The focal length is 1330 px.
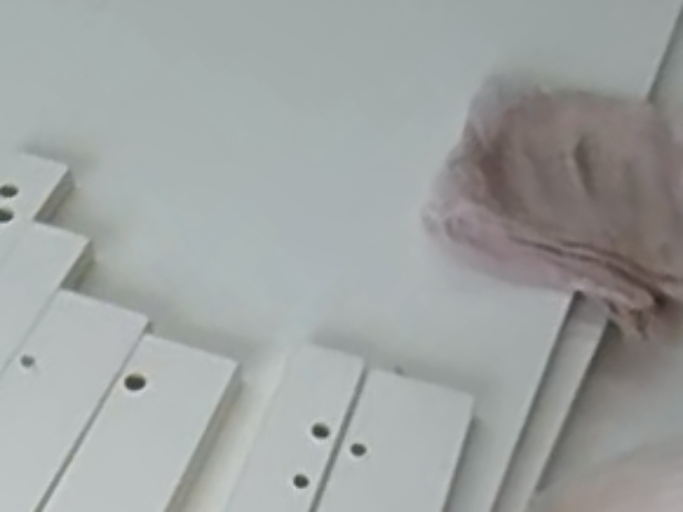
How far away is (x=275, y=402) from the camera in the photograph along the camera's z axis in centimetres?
69.2

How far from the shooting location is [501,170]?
80.9 centimetres

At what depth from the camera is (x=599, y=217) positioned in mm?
790

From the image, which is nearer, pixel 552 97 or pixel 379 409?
pixel 379 409

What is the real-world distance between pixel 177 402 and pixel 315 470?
8.0cm

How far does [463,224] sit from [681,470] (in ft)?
1.166

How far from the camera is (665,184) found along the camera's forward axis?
816 mm

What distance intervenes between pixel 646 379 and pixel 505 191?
0.441ft

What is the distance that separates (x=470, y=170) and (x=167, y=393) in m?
0.230

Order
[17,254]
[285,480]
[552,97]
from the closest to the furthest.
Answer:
[285,480], [17,254], [552,97]

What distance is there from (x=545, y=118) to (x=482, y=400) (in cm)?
20.7

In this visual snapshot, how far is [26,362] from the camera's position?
705mm

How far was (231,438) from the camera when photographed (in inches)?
26.54

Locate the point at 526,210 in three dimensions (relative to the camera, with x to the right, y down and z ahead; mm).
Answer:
(108, -27, 785)

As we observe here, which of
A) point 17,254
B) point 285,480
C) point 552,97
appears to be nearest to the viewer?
point 285,480

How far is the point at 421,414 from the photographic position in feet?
2.293

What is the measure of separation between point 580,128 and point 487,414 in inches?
8.47

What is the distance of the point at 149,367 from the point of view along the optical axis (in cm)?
70.5

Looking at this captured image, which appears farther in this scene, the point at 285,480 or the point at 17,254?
the point at 17,254

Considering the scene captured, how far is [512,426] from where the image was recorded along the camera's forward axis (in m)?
0.695

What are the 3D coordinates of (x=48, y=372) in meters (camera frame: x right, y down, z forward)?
(-0.156, 0.062, 0.703)

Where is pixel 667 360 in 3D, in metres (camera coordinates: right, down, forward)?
(0.186, 0.059, 0.775)

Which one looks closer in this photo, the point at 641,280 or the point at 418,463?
the point at 418,463
